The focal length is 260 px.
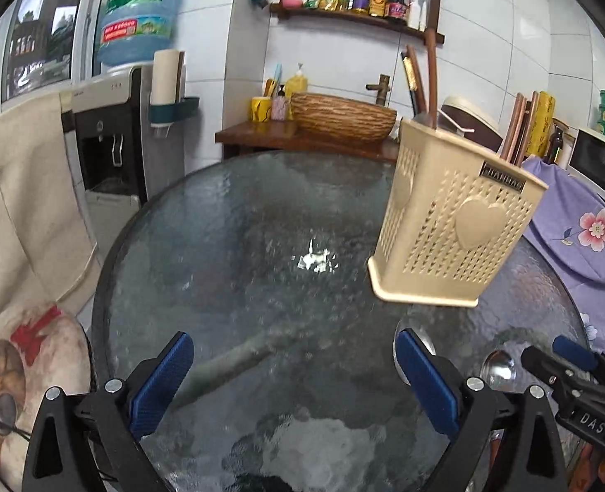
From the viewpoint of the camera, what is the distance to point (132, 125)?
54.1cm

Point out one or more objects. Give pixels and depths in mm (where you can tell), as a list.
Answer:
- water dispenser [110,117]
- cushion [19,378]
- round glass table [254,246]
- woven basin [341,113]: 688 mm
- spoons [498,366]: 147 mm
- beige perforated utensil holder [453,225]: 179 mm

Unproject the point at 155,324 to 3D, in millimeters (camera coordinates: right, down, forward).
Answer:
(-120, 63, 175)

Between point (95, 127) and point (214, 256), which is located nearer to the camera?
point (214, 256)

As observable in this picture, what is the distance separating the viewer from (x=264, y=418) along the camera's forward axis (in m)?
0.13

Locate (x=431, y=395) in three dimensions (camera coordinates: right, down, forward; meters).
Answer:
(0.046, 0.052, 0.070)

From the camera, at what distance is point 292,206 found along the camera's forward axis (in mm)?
364

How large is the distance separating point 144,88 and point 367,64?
2.988ft

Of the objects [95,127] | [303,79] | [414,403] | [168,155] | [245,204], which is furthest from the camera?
[303,79]

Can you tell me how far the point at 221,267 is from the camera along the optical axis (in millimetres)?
241

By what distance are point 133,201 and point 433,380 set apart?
2.835 feet

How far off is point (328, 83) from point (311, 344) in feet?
3.78

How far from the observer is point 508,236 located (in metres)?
0.18

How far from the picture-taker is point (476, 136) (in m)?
0.77

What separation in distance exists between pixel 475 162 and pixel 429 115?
2.23 inches

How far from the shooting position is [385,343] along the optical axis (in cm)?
19.2

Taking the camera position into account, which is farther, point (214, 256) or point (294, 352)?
point (214, 256)

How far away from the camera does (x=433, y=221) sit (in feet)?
0.58
